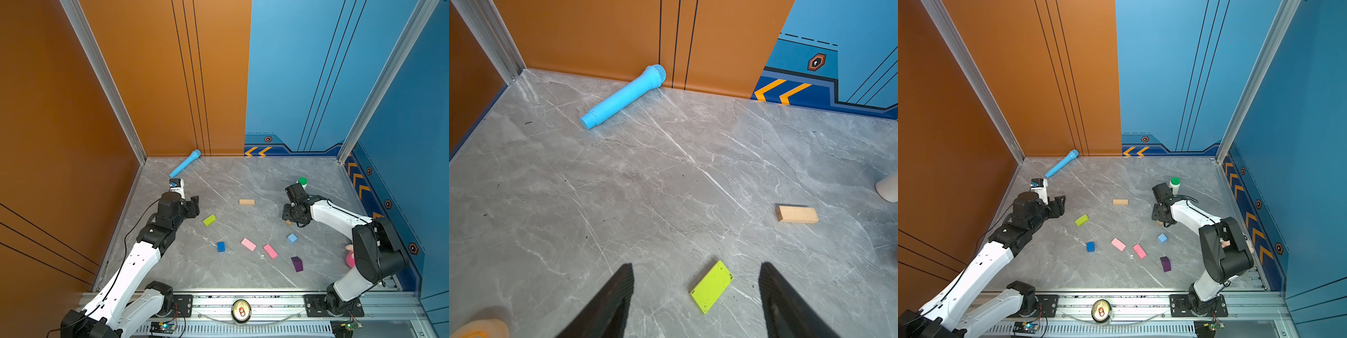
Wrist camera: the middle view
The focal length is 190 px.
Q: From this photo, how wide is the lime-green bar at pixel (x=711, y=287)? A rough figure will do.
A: 32 millimetres.
